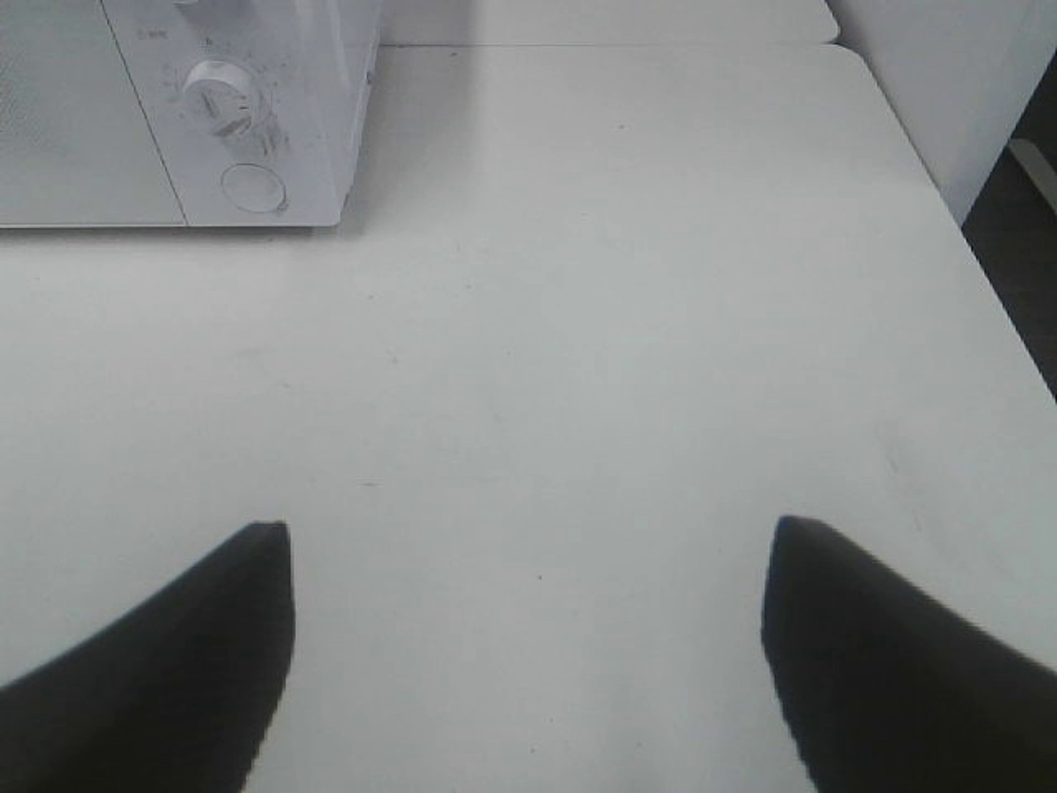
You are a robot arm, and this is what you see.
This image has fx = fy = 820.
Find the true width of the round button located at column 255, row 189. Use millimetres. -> About 35 mm, judging by the image.
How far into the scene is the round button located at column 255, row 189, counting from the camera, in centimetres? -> About 48.7 cm from the camera.
